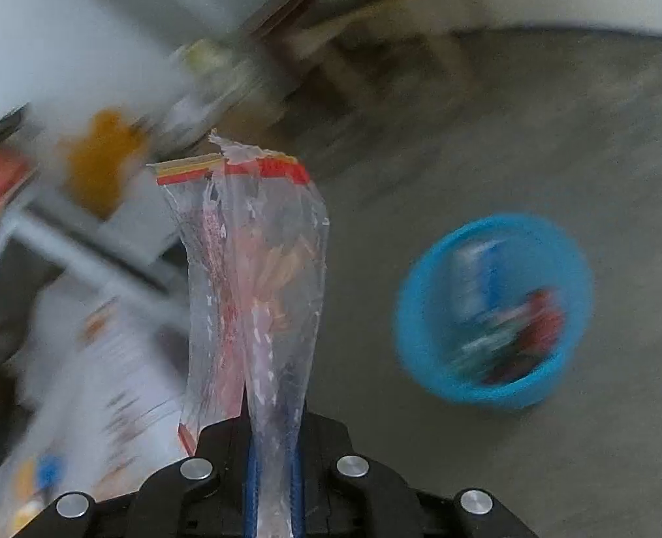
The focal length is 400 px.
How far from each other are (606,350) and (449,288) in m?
0.288

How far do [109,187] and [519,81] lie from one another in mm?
1606

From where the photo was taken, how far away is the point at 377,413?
0.726m

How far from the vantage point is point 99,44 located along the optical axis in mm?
1590

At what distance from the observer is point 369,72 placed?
1433mm

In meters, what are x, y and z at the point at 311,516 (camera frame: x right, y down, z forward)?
(-0.002, 0.048, 0.068)

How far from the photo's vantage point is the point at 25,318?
1437 mm

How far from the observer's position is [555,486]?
465mm

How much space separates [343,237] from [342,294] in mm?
171

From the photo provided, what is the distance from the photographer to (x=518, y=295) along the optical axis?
501 mm

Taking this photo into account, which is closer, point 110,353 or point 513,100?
point 110,353

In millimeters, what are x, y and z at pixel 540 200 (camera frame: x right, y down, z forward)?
(430, -141, 734)

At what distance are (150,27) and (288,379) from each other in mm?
2159

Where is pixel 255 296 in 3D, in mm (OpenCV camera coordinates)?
(-19, 7, 100)

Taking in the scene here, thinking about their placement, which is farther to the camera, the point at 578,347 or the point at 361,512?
the point at 578,347

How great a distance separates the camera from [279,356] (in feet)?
0.321

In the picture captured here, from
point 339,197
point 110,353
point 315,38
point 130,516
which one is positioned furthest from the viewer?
point 339,197

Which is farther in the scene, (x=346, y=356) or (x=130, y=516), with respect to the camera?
(x=346, y=356)

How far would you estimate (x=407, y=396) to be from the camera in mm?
708

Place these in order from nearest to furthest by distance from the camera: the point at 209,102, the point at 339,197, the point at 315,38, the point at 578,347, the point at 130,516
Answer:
1. the point at 130,516
2. the point at 578,347
3. the point at 315,38
4. the point at 339,197
5. the point at 209,102

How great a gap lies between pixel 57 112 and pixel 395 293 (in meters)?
1.871

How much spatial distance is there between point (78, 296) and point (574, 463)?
60.73 inches

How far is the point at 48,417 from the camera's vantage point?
1.621 ft
